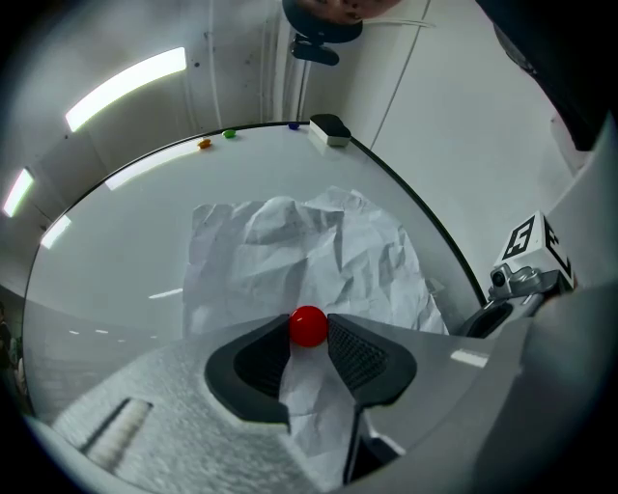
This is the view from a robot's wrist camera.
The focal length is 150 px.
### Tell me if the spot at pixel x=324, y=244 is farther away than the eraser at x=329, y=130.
nope

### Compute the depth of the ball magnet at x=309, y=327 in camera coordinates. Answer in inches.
It's roughly 4 in from the lens.

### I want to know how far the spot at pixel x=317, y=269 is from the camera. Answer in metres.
Close to 0.13 m.

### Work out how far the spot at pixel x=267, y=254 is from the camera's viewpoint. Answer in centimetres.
It's roughly 12 cm from the lens.

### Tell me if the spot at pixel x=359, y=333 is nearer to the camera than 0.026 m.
nope

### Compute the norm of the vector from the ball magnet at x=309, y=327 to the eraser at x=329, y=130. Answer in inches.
The distance is about 13 in.

